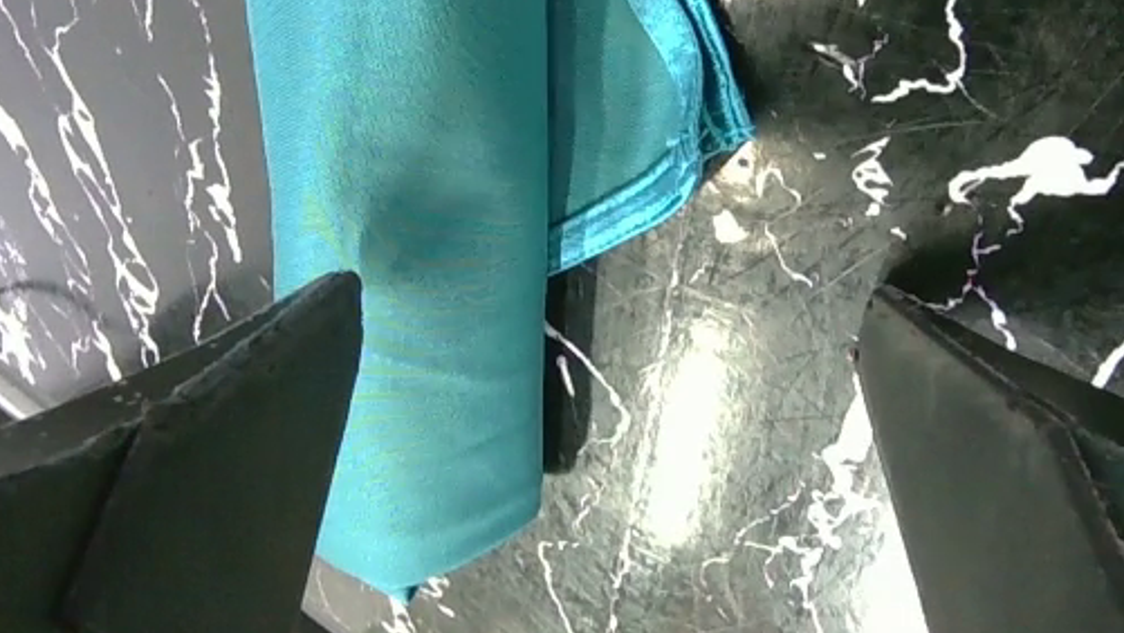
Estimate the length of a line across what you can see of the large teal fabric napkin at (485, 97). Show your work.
Real size ≈ 8.5 cm
Edge pixels: (263, 121), (729, 71)
Size in the image = √((729 − 263)² + (121 − 71)²) = 469 px
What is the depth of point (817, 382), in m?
0.165
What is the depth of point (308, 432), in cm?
12.4
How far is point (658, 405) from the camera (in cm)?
19.2
